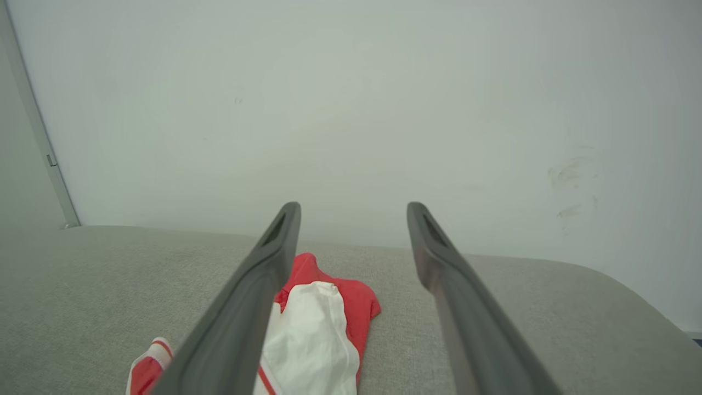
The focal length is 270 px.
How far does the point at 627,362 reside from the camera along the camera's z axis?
9.87 inches

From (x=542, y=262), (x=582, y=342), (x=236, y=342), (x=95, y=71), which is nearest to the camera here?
(x=236, y=342)

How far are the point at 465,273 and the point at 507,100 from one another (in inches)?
22.83

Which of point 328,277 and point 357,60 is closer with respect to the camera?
point 328,277

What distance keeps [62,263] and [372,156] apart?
23.33 inches

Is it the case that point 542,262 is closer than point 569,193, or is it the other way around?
point 542,262

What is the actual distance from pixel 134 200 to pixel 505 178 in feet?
3.291

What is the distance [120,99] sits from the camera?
0.677 m

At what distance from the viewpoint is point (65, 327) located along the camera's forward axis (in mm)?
284

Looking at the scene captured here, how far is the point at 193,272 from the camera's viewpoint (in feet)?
1.272

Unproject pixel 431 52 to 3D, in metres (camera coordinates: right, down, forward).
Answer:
(0.164, -0.283, 0.526)

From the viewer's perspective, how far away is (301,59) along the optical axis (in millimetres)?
572

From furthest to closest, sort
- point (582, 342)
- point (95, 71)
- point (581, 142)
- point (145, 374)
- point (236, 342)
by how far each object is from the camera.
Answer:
point (95, 71), point (581, 142), point (582, 342), point (145, 374), point (236, 342)

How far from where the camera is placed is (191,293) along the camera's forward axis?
0.342m

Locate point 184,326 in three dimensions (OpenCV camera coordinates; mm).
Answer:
(-183, 148, 292)

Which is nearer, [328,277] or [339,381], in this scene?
[339,381]

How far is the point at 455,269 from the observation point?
73 mm

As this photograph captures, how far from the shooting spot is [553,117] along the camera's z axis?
525mm

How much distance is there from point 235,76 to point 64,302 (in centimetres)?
51.0

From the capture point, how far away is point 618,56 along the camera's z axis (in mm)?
472

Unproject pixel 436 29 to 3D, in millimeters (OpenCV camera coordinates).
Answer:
(170, -322, 513)

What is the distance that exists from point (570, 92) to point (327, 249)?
0.557 meters

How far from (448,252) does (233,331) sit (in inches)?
2.41
